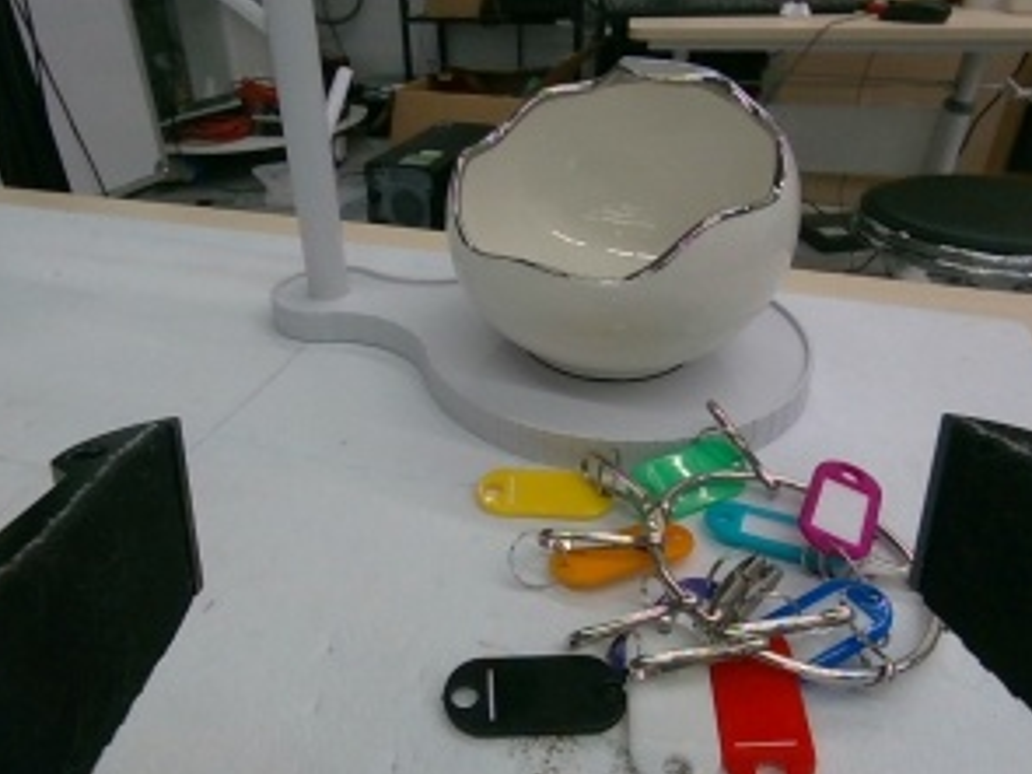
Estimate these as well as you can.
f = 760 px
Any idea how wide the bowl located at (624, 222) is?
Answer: ~12.6 cm
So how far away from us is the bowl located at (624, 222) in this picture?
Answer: ~34.0 cm
